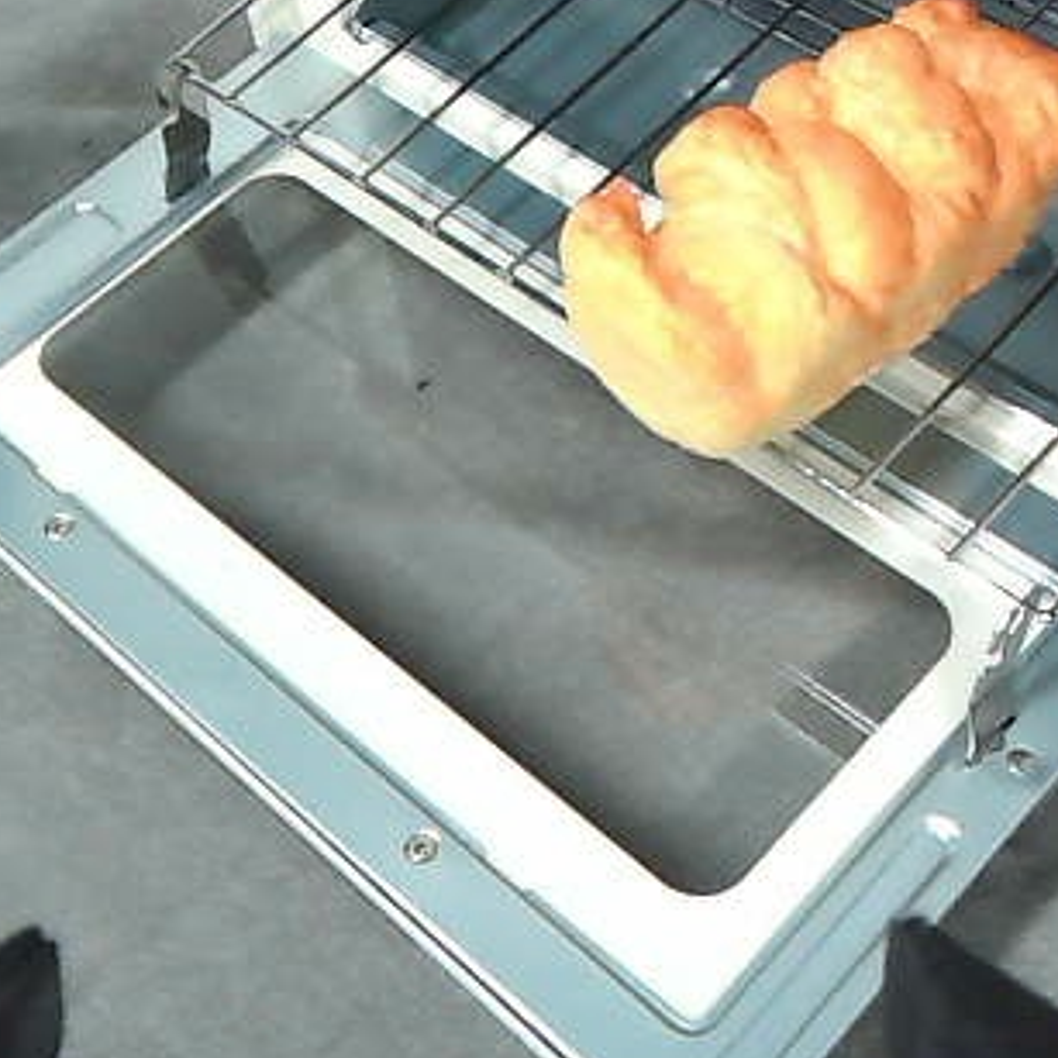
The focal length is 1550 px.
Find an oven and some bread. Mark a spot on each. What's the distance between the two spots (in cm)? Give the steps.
Oven: at (642, 718), depth ≈ 37.2 cm
Bread: at (835, 208), depth ≈ 28.7 cm
Difference in the image plane ≈ 10.4 cm
Depth difference = 37.2 − 28.7 = 8.5 cm
Straight-line distance = √(difference in the image plane² + depth difference²) = √(10.4² + 8.5²) = 13.4 cm
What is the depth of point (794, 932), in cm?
30.4
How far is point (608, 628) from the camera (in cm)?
38.5
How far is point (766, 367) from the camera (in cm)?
28.5
